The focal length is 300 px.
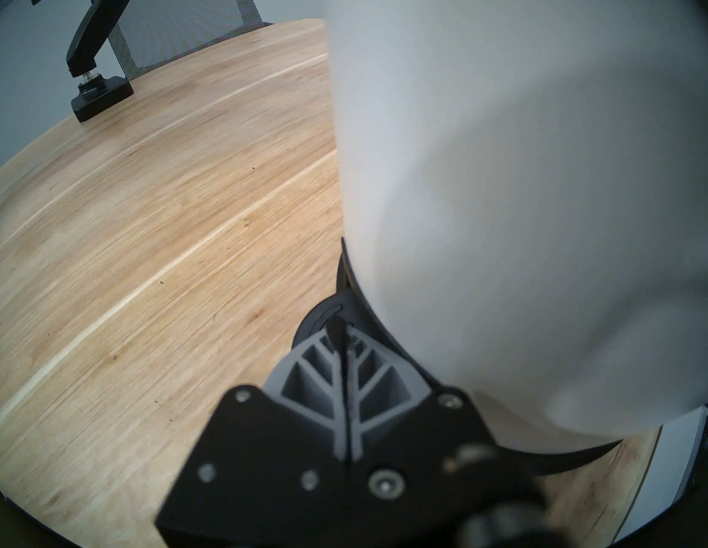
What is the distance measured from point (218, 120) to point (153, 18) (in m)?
0.706

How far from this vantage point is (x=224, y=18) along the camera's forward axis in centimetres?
73.1

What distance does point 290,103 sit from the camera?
0.300 meters

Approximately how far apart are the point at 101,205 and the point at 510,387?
12.10 inches

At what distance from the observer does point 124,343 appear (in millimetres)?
146

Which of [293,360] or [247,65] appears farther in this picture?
[247,65]

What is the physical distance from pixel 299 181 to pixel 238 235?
6.4 cm

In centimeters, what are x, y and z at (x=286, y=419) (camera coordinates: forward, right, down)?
(6.5, -1.5, 3.3)

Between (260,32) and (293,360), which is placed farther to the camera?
(260,32)

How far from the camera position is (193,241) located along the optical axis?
0.187 m

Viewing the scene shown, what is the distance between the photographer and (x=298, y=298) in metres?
0.158

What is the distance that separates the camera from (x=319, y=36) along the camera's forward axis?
46.3cm

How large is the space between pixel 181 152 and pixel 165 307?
0.577 feet

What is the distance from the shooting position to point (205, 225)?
19.5 cm

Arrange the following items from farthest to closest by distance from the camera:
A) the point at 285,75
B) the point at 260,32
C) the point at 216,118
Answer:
the point at 260,32, the point at 285,75, the point at 216,118

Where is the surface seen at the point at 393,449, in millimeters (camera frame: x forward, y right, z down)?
(58, 8, 36)

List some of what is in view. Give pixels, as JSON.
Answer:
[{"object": "white trash can", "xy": [508, 173]}, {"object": "black foot pedal", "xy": [319, 314]}]

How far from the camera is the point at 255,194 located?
21.0 centimetres
